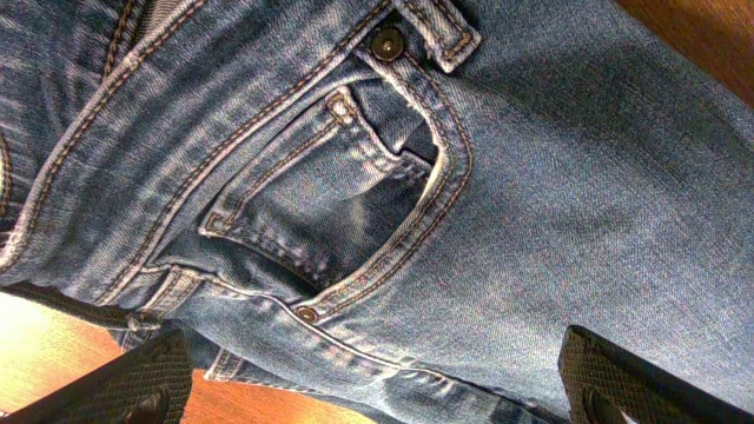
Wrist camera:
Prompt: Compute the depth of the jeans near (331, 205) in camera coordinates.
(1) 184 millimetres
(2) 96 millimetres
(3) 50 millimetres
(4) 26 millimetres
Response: 1

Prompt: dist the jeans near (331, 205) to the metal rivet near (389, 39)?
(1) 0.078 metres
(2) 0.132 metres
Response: 1

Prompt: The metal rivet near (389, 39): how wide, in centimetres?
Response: 1.2 centimetres

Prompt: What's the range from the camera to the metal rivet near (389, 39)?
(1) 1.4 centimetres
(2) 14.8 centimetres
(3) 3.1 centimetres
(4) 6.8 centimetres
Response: 2

